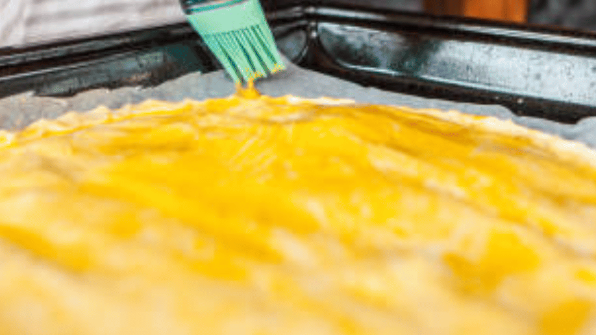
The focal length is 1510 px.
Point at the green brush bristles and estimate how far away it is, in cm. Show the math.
Pixel: (239, 38)
Edges: (204, 7), (274, 72)
Size in pixels = sqrt((274 - 204)^2 + (72 - 7)^2) = 96 px
Physical size ≈ 5.0 cm
Depth = focal length * physical size / size in pixels = 1510 * 5.0 / 96 = 78.6 cm
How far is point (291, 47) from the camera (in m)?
0.858
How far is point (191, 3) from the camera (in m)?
0.790
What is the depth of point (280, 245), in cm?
60.6
